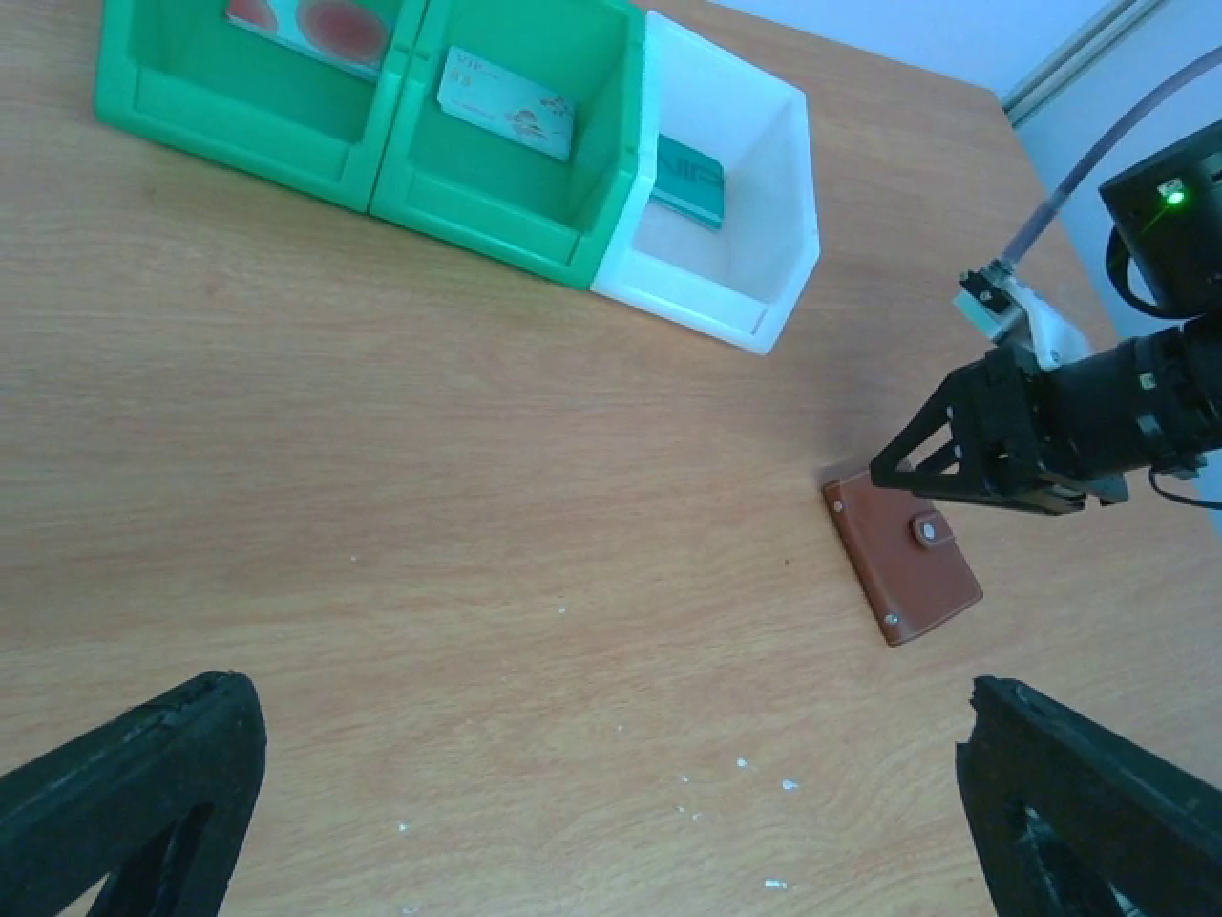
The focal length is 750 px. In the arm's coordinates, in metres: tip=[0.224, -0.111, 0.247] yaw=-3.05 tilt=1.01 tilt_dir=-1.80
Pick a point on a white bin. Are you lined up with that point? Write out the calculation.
White bin: pixel (793, 232)
Spot straight below the gripper: (330, 796)
Offset right in the picture ≈ 0.198 m
Offset up in the picture ≈ 0.313 m
Picture right, in the arm's axes = (cos(yaw), sin(yaw)) = (cos(-3.05), sin(-3.05)) = (-0.996, -0.091)
Picture up, in the arm's axes = (-sin(yaw), cos(yaw)) = (0.091, -0.996)
Move = offset right · picture right + offset up · picture up = 0.198 · (-0.996, -0.091) + 0.313 · (0.091, -0.996) = (-0.169, -0.330) m
New position = tip + move = (0.224, -0.111) + (-0.169, -0.330) = (0.055, -0.441) m
Length of the move = √((-0.169)² + (-0.330)²) = 0.371 m
Lined up (within 0.02 m)? 0.371 ≥ 0.02, so no
